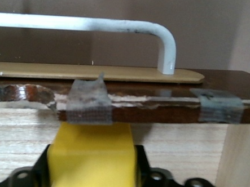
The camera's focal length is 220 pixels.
Figure out the distance from the fingertips to the yellow block located at 92,166. No need to be exact. Don't use digits. -> Forty-three millimetres.
